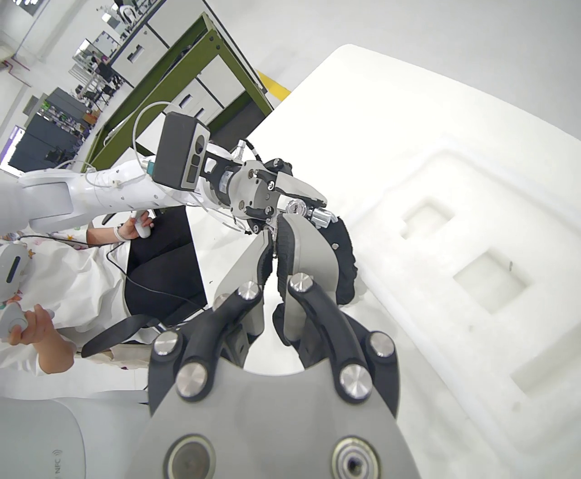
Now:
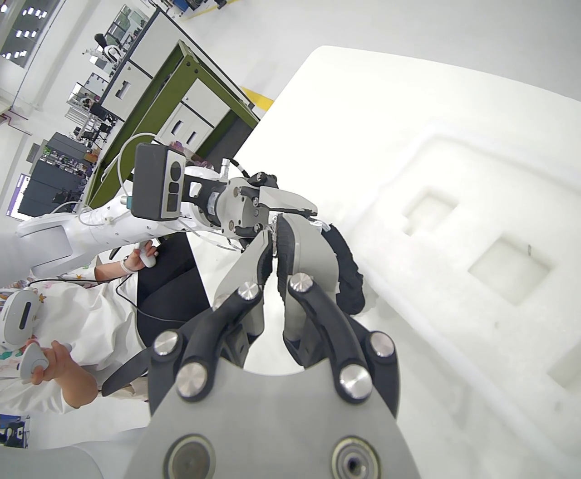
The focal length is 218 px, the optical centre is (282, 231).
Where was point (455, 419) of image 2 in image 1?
[423, 409]
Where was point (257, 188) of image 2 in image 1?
[273, 173]
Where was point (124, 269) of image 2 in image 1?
[117, 236]
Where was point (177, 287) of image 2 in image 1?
[169, 261]
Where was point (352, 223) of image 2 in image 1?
[354, 220]
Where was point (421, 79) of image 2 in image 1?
[438, 94]
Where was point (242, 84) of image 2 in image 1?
[258, 68]
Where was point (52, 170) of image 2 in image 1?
[48, 126]
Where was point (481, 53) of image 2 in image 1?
[497, 77]
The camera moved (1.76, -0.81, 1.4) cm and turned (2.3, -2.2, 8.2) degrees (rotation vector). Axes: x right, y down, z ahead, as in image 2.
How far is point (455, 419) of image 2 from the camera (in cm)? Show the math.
In image 1: (423, 409)
Lens distortion: too large to triangulate
Depth ≈ 19.6 cm
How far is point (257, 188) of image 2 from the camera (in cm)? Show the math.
In image 1: (273, 173)
Lens distortion: small
Without the rotation = (273, 173) rotated by (-2.3, 2.2, -8.2) degrees = (274, 184)
Disparity in x = 274 - 257 = 17 px
Pixels from centre = 274 - 282 = -8 px
Depth = (focal length · move right - pixels from centre · move ahead) / disparity = (218 · 1.76 - (-8) · 1.4) / 17 = (383.68 - (-11.2)) / 17 = 394.88 / 17 = 23.2 cm
